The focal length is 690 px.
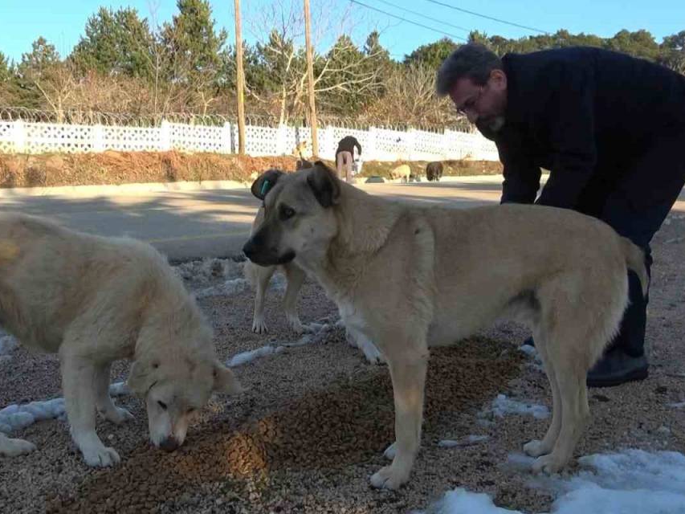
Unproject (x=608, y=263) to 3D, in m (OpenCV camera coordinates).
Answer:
(1.31, 0.03, 3.48)

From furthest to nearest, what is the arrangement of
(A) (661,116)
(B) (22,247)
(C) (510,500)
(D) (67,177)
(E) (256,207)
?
1. (D) (67,177)
2. (E) (256,207)
3. (A) (661,116)
4. (B) (22,247)
5. (C) (510,500)

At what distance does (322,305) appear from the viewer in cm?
680

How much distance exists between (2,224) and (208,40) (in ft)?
155

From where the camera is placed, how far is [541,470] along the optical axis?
3340 mm

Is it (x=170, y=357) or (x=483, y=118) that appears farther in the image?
(x=483, y=118)

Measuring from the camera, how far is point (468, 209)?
151 inches

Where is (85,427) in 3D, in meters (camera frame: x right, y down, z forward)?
(-1.29, 0.85, 3.37)

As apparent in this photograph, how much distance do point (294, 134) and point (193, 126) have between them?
6.52 meters

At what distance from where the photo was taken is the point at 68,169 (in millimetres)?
22181

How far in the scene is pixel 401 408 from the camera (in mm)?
3244

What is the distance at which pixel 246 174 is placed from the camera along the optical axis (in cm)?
2738

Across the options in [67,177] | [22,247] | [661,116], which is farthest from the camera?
[67,177]

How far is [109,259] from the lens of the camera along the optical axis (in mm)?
3684

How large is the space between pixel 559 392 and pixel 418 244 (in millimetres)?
1070

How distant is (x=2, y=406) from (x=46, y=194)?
16.7 m

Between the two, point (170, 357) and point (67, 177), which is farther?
point (67, 177)

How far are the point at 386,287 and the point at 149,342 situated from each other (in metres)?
1.23

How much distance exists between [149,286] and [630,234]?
297 cm

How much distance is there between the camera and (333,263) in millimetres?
3437

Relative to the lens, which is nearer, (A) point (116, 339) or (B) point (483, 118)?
(A) point (116, 339)

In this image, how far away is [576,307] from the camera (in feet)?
11.1

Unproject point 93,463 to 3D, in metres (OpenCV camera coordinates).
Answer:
(-1.21, 1.01, 3.28)
